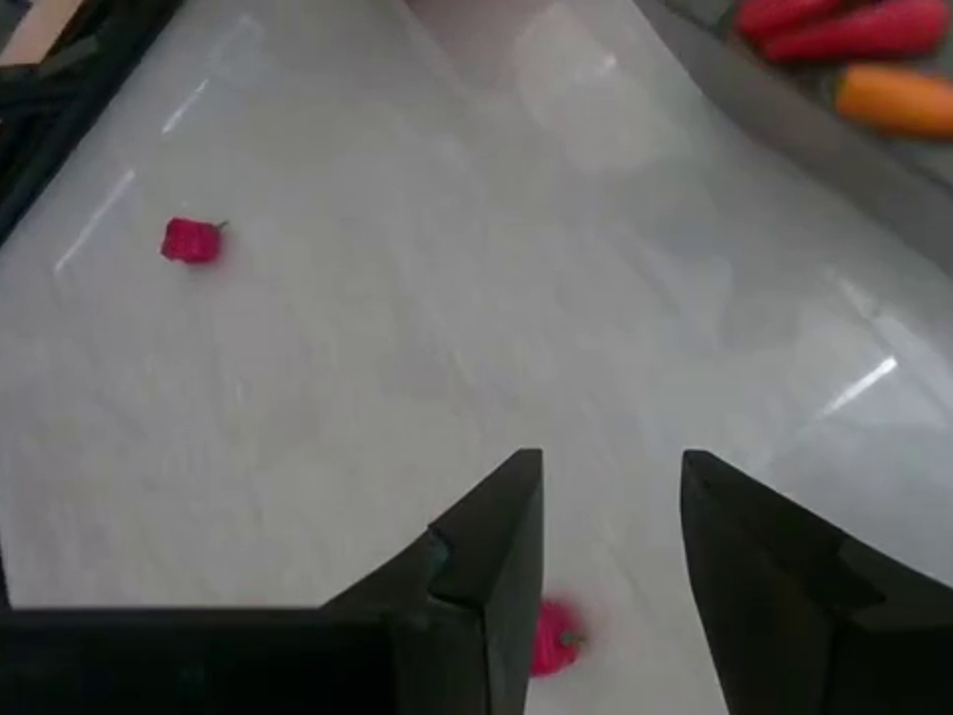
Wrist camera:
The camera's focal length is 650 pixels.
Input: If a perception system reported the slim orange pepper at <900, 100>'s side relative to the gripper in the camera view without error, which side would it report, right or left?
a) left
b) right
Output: b)
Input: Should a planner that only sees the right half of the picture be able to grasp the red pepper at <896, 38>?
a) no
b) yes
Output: b)
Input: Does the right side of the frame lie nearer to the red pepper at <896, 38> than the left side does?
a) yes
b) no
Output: a)
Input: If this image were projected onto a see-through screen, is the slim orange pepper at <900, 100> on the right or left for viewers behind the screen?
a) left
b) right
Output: a)
